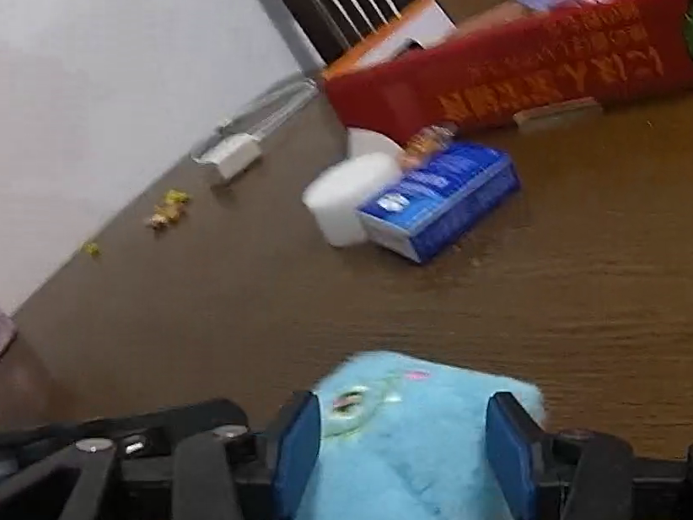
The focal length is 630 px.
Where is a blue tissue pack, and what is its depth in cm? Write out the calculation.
Pixel: (435, 203)
Edges: (379, 244), (503, 153)
Apparent span = sqrt((503 - 379)^2 + (244 - 153)^2) = 154 px
True span ≈ 8.2 cm
Distance = focal length * true span / apparent span = 630 * 8.2 / 154 = 33.5 cm
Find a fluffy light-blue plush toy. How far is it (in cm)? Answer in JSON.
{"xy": [402, 492], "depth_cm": 12.7}
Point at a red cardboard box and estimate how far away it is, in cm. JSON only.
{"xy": [613, 51], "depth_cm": 34.4}
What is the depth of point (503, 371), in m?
0.227
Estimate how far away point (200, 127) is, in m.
0.893
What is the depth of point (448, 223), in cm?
31.6
